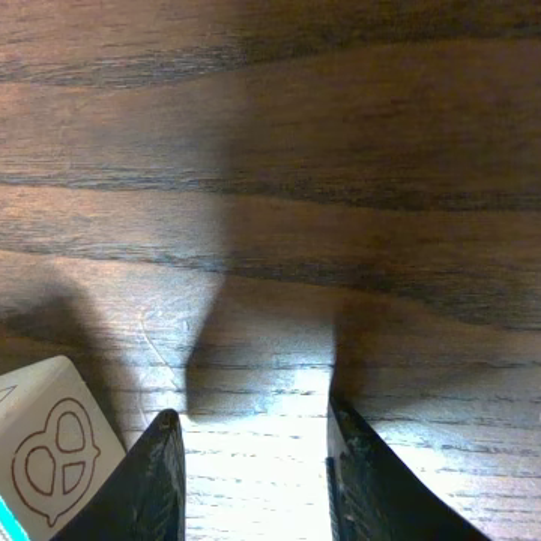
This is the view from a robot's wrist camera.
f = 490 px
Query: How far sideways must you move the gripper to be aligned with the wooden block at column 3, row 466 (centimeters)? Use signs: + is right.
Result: -4.0
